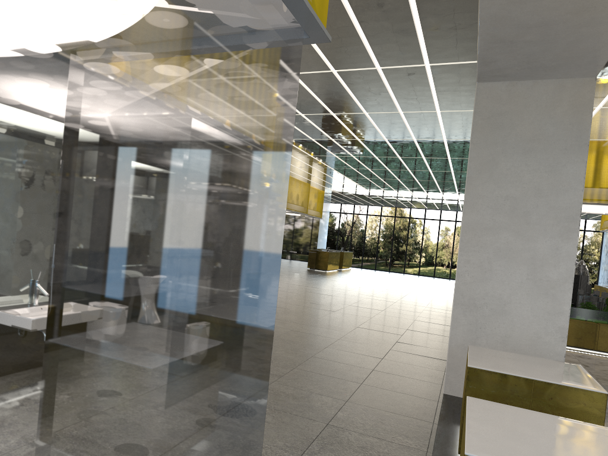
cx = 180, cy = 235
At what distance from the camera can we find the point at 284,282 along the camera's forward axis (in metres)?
25.9

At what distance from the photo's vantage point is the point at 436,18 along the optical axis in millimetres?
7552

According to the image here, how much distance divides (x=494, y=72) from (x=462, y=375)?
16.5ft

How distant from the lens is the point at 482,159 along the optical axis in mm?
8567

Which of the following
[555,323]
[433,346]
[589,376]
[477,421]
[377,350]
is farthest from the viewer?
[433,346]

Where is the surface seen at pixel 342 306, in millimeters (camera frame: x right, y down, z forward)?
(5994, 2639, 18848)

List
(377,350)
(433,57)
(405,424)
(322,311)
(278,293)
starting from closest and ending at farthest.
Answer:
1. (405,424)
2. (433,57)
3. (377,350)
4. (322,311)
5. (278,293)

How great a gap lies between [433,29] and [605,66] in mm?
3495

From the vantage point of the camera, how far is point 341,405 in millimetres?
7577

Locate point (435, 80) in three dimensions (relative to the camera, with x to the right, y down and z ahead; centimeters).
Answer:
(521, -317, 1034)

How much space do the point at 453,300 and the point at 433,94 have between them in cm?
521

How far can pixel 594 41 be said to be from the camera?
6604 mm

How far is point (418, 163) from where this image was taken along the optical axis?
20.8 m

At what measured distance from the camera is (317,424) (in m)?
6.73

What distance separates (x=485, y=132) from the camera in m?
8.55

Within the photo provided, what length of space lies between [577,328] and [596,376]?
377 cm

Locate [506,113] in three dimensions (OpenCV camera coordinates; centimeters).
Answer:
(541, -204, 842)

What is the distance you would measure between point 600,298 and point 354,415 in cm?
1337

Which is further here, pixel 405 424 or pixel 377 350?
pixel 377 350

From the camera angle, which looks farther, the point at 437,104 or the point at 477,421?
the point at 437,104

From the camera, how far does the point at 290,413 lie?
7.03 m

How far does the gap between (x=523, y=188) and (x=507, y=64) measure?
6.63ft

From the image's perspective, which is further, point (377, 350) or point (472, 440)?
point (377, 350)
